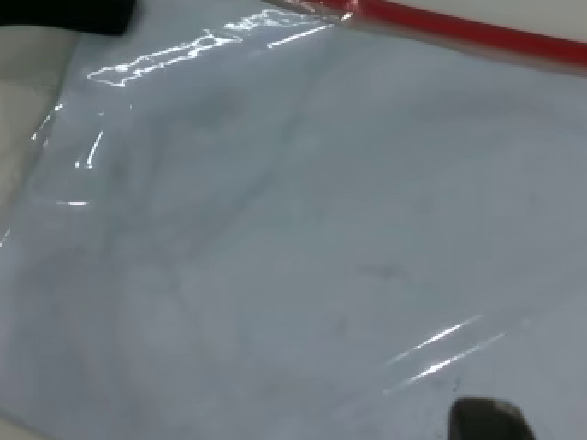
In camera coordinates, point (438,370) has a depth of 38.8 cm.
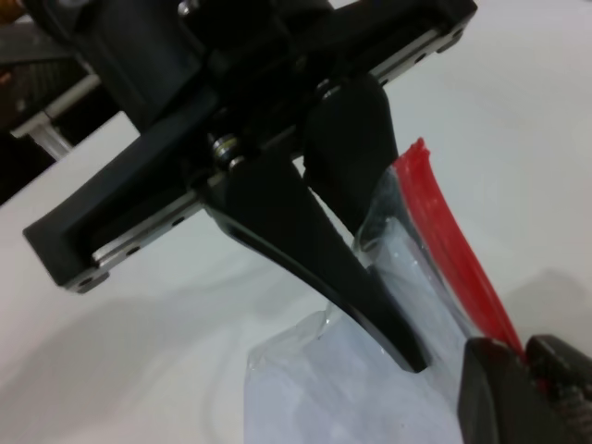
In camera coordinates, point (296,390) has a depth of 33.8 cm.
